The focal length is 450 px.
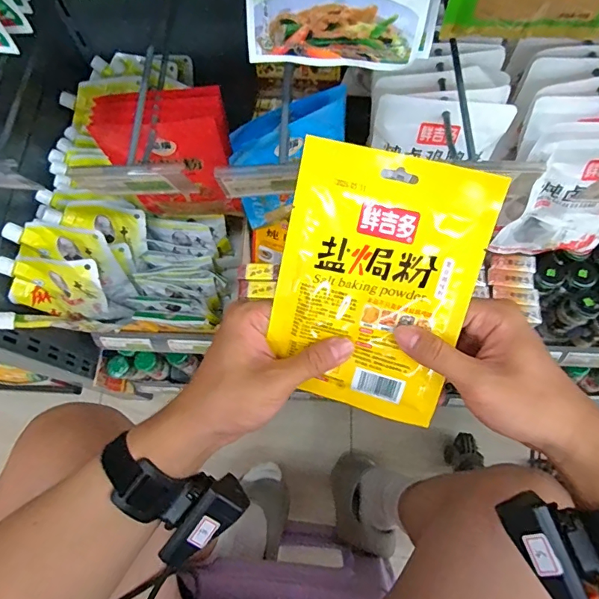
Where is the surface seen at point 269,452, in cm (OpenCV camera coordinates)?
(-7.0, 35.6, 104.0)

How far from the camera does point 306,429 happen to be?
1046mm

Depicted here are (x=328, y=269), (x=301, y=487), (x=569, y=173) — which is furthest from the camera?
(x=301, y=487)

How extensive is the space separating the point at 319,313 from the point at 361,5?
0.630ft

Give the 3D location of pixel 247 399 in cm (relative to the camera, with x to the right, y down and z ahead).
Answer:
(-3.5, 6.7, 29.8)

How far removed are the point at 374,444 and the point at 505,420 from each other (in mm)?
821

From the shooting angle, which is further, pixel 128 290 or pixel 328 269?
pixel 128 290

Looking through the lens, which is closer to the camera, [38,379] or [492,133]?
[492,133]

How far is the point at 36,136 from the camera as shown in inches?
24.83

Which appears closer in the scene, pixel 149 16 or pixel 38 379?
pixel 149 16

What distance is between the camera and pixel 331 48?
295mm

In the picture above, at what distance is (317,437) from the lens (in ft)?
3.42

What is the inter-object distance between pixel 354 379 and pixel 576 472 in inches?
5.69

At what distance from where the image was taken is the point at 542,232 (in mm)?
485

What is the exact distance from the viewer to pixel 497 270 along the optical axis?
0.60 meters

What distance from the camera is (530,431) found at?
0.27 m

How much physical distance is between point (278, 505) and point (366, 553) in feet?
0.57

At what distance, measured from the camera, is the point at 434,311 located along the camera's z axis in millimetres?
298

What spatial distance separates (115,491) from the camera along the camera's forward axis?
307 millimetres

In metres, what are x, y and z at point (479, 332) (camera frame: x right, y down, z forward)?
(0.118, 0.022, 0.295)

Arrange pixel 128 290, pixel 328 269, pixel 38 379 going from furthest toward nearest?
pixel 38 379, pixel 128 290, pixel 328 269

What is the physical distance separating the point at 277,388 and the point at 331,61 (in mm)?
226

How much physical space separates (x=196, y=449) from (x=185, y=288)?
0.32 meters
